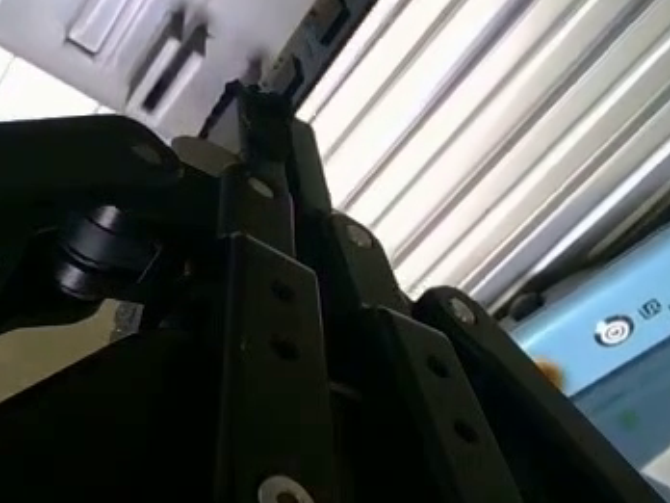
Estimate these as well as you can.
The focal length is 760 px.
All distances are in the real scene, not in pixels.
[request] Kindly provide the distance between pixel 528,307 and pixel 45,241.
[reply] They're about 30.5 centimeters apart.
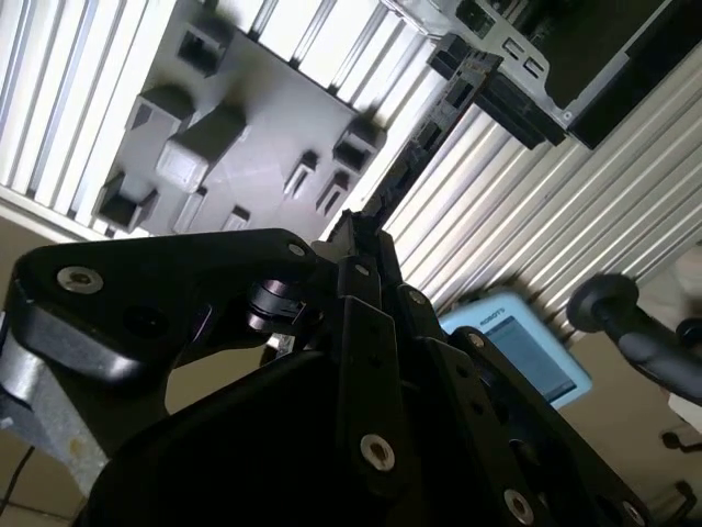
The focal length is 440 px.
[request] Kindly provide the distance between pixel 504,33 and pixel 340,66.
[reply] They're about 19.1 centimeters apart.
